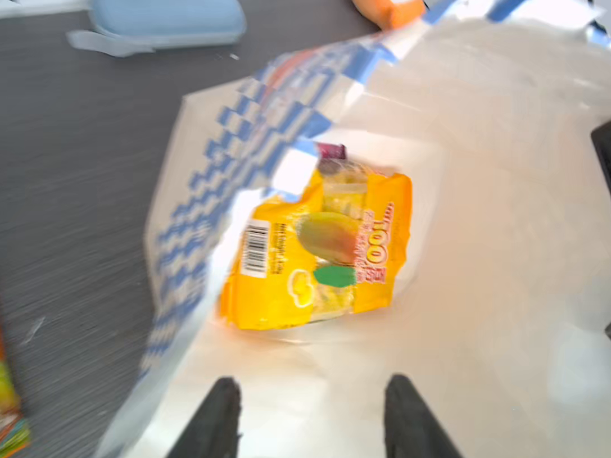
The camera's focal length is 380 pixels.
* **the orange-yellow candy packet at (322,254) left-right relation to gripper:** right
* **viewer distance to the orange-yellow candy packet at (322,254):** 31.1 centimeters
